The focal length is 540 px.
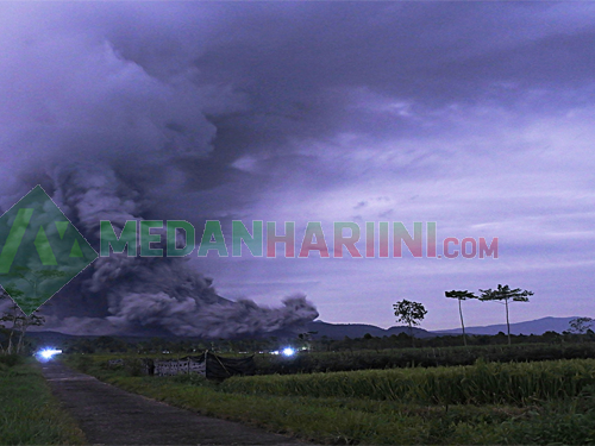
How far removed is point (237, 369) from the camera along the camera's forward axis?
33.8m

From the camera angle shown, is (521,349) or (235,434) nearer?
(235,434)

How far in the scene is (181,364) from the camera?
34.8 m

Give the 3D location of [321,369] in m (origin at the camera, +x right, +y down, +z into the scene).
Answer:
(1.49, 9.46, 35.35)

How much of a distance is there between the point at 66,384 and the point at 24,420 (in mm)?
21788

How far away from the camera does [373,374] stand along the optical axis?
19471mm

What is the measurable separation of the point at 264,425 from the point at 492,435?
17.9ft

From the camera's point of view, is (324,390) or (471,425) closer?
(471,425)

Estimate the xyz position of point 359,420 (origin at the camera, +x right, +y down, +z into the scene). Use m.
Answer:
(1.21, 3.94, 11.00)

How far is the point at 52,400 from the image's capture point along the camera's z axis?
19173 millimetres

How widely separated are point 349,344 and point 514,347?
34.5 m

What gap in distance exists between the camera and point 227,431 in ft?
39.9

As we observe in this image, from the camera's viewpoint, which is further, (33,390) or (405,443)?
(33,390)

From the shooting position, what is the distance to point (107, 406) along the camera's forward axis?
18.2m

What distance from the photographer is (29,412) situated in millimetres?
12338

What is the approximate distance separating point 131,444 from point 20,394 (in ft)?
34.1

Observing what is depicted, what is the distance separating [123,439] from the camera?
447 inches

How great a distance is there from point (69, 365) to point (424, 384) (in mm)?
63518

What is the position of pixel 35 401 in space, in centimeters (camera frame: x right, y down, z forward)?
(-812, 554, 1599)

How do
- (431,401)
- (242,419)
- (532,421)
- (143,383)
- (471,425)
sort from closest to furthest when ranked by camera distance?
(532,421), (471,425), (242,419), (431,401), (143,383)

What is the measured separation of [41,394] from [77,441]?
11.7 meters

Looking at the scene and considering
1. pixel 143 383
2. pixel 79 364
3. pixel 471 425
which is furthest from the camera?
pixel 79 364

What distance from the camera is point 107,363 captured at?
2057 inches
